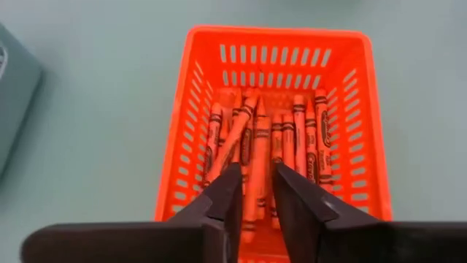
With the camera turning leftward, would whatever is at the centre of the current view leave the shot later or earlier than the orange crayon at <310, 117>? later
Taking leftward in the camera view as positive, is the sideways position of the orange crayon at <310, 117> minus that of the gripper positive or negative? negative
